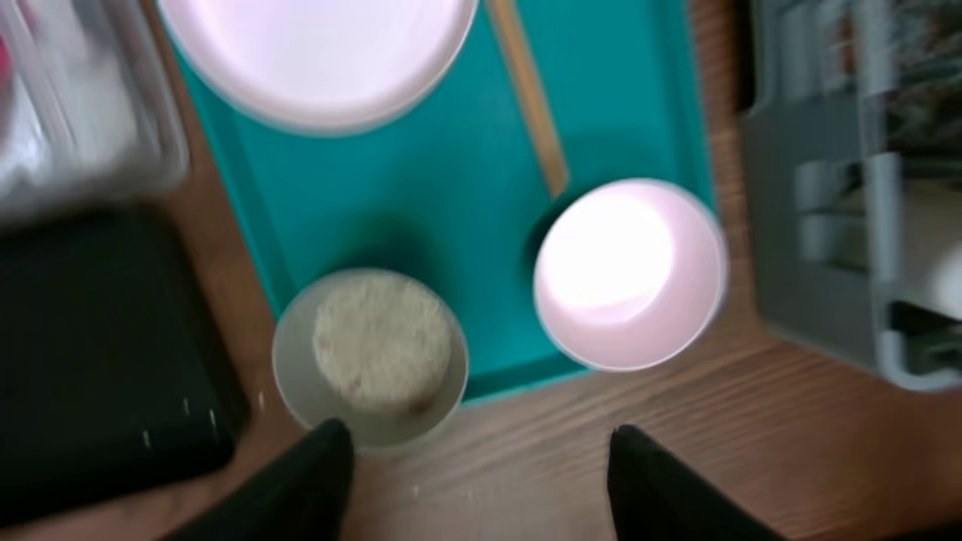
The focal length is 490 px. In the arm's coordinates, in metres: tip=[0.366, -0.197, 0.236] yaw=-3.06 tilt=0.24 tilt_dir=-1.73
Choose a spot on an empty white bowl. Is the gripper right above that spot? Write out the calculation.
Empty white bowl: at (629, 274)
Going straight down, the gripper lands at: (461, 243)
Offset right in the picture ≈ 0.117 m
Offset up in the picture ≈ -0.020 m
Picture right, in the arm's axes = (cos(yaw), sin(yaw)) = (cos(-3.06), sin(-3.06)) = (-0.997, -0.082)
Picture up, in the arm's axes = (-sin(yaw), cos(yaw)) = (0.082, -0.997)
Move = offset right * picture right + offset up * picture up = 0.117 * (-0.997, -0.082) + (-0.020) * (0.082, -0.997) = (-0.118, 0.010) m
New position = tip + move = (0.366, -0.197) + (-0.118, 0.010) = (0.248, -0.187) m
Distance to move = sqrt((-0.118)^2 + 0.010^2) = 0.118 m
Lined up (within 0.02 m)? 0.118 >= 0.02, so no
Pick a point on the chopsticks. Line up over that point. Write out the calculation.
Chopsticks: at (525, 98)
Going straight down, the gripper lands at: (461, 243)
Offset right in the picture ≈ 0.041 m
Offset up in the picture ≈ 0.094 m
Picture right, in the arm's axes = (cos(yaw), sin(yaw)) = (cos(-3.06), sin(-3.06)) = (-0.997, -0.082)
Picture up, in the arm's axes = (-sin(yaw), cos(yaw)) = (0.082, -0.997)
Move = offset right * picture right + offset up * picture up = 0.041 * (-0.997, -0.082) + 0.094 * (0.082, -0.997) = (-0.033, -0.097) m
New position = tip + move = (0.366, -0.197) + (-0.033, -0.097) = (0.333, -0.294) m
Distance to move = sqrt((-0.033)^2 + (-0.097)^2) = 0.102 m
Lined up to begin with (within 0.02 m)? 0.102 >= 0.02, so no
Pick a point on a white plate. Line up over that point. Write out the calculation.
White plate: at (325, 54)
Going straight down, the gripper lands at: (461, 243)
Offset right in the picture ≈ -0.084 m
Offset up in the picture ≈ 0.118 m
Picture right, in the arm's axes = (cos(yaw), sin(yaw)) = (cos(-3.06), sin(-3.06)) = (-0.997, -0.082)
Picture up, in the arm's axes = (-sin(yaw), cos(yaw)) = (0.082, -0.997)
Move = offset right * picture right + offset up * picture up = -0.084 * (-0.997, -0.082) + 0.118 * (0.082, -0.997) = (0.093, -0.111) m
New position = tip + move = (0.366, -0.197) + (0.093, -0.111) = (0.459, -0.308) m
Distance to move = sqrt(0.093^2 + (-0.111)^2) = 0.145 m
Lined up to begin with (within 0.02 m)? 0.145 >= 0.02, so no
